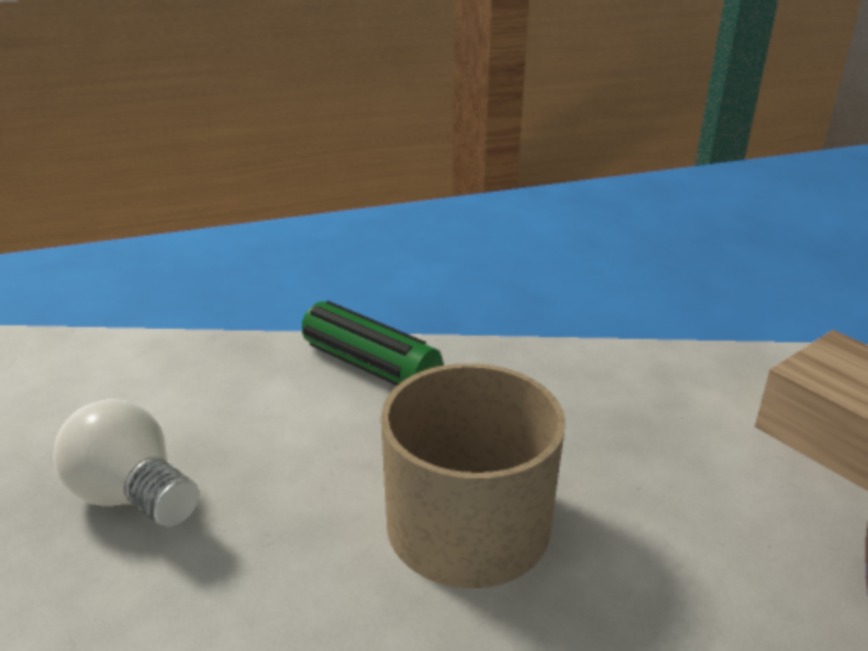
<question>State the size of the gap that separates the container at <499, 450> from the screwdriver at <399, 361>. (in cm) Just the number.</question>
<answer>2.5</answer>
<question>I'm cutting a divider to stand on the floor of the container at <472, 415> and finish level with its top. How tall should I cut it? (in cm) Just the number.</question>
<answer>4.3</answer>
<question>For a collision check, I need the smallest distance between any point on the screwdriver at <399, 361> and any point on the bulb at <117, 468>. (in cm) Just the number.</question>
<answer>8.4</answer>
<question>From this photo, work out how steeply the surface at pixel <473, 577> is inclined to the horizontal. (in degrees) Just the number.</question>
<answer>89</answer>
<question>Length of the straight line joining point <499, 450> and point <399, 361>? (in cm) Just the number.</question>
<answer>6.2</answer>
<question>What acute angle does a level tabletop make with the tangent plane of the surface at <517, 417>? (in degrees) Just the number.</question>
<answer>89</answer>
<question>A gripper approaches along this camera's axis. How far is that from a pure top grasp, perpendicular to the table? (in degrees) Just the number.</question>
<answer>58</answer>
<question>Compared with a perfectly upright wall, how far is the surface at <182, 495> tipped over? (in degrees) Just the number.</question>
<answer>0</answer>
